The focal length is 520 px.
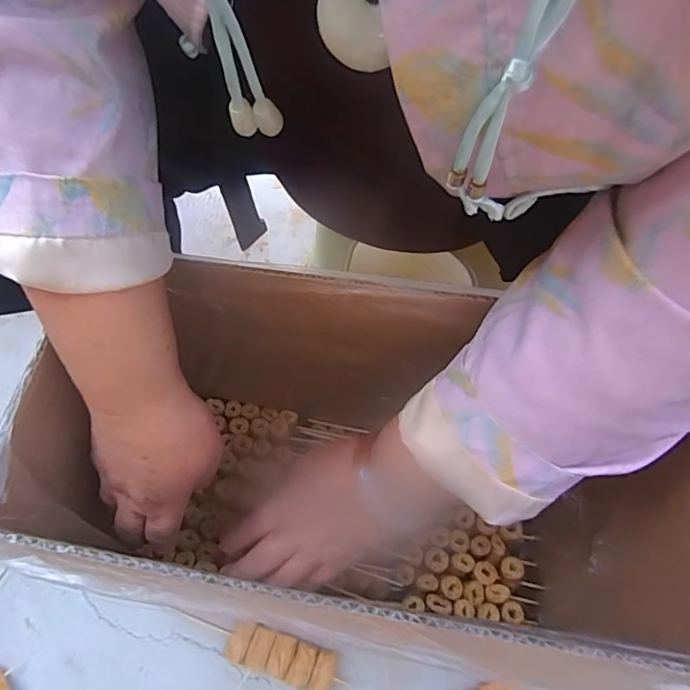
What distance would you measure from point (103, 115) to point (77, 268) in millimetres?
70

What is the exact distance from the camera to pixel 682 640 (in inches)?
11.06

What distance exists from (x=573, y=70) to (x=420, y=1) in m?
0.050

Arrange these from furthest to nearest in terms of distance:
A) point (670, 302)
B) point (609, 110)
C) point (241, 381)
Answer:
point (241, 381), point (670, 302), point (609, 110)

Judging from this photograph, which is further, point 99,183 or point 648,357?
point 99,183

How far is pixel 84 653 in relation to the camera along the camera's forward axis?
511 millimetres

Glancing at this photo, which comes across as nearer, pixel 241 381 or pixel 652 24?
pixel 652 24

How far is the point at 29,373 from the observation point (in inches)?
11.49

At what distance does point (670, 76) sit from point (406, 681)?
52.5 centimetres

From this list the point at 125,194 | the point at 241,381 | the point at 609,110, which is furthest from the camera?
the point at 241,381

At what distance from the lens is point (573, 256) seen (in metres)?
0.247

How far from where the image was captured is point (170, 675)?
1.646 ft

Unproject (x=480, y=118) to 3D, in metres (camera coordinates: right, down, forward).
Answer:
(0.045, -0.076, 0.177)

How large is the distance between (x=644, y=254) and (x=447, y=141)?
0.286 feet

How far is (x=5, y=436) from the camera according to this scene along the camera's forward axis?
0.894 ft

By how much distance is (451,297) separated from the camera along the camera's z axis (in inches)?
12.98

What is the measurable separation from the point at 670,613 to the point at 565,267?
200 mm

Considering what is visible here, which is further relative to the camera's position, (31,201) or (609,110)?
(31,201)

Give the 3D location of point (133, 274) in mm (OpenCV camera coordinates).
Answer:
(-107, -35, 257)

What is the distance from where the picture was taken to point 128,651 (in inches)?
20.16

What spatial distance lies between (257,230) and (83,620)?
0.432 m

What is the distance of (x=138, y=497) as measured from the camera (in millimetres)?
321

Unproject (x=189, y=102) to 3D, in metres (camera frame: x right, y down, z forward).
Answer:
(-0.116, -0.180, 0.380)
